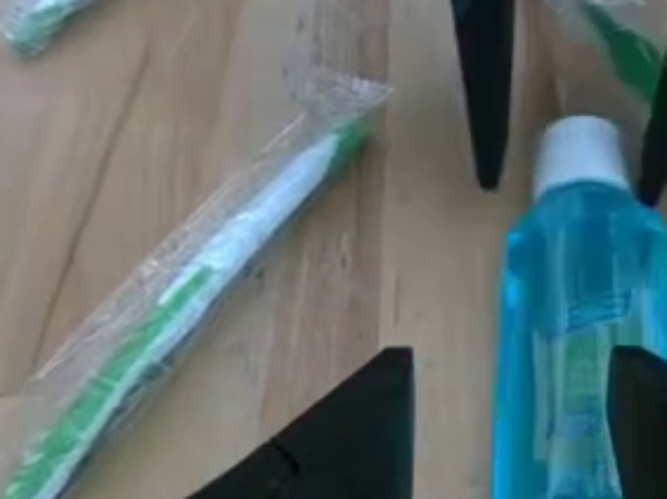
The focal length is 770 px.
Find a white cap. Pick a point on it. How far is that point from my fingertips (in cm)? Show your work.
Where the fingertips would meet: at (511, 375), depth ~ 10.9 cm
White cap: at (583, 138), depth ~ 18.0 cm
Ahead = object depth - fingertip depth = 18.0 - 10.9 = 7.1 cm
Right of the fingertips ~ 2.4 cm
Down from the fingertips ~ -4.3 cm
Straight-line distance = sqrt(ahead**2 + right**2 + down**2) = sqrt(7.1**2 + 2.4**2 + (-4.3)**2) = 8.6 cm
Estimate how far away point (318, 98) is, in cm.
21.2
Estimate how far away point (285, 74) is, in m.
0.222
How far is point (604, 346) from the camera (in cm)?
14.6
